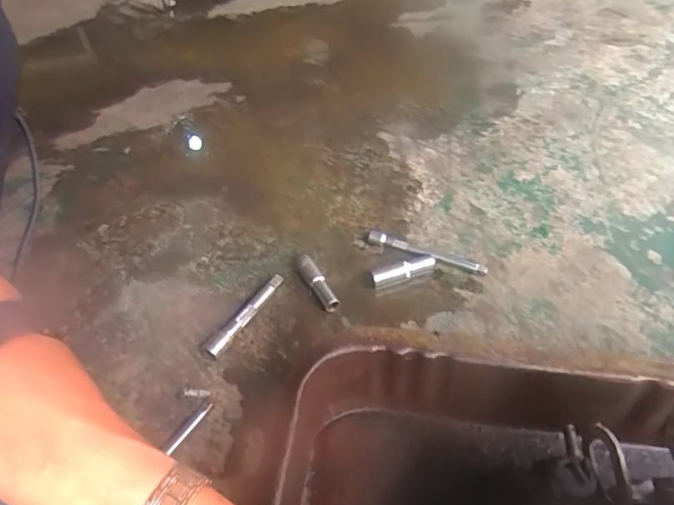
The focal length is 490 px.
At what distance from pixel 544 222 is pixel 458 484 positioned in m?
0.365

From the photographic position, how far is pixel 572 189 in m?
0.684

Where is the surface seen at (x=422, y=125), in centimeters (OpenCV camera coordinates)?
(14.3, -21.3, 81.6)

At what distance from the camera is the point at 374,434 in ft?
1.504

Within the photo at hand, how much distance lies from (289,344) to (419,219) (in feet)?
0.825

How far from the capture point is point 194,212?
0.687 metres

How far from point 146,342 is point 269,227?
0.710ft

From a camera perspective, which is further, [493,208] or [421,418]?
[493,208]

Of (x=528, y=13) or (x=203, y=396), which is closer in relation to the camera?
(x=203, y=396)

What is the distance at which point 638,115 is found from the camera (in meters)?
0.800

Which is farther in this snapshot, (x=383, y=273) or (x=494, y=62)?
(x=494, y=62)

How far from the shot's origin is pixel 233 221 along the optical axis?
2.208 ft

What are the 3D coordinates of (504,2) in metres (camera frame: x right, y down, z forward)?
(0.392, -0.588, 1.144)

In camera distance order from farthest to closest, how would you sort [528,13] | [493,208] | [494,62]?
1. [528,13]
2. [494,62]
3. [493,208]

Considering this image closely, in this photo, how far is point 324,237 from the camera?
25.71 inches

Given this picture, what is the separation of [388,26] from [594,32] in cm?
42.5

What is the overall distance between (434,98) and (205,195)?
425mm

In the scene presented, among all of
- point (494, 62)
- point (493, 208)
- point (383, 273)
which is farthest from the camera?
point (494, 62)

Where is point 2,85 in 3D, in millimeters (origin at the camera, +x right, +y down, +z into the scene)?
(-212, -106, 310)

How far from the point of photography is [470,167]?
2.402ft

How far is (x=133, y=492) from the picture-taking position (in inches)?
9.55

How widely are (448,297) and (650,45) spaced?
75.7 centimetres

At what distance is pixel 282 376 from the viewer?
19.97 inches
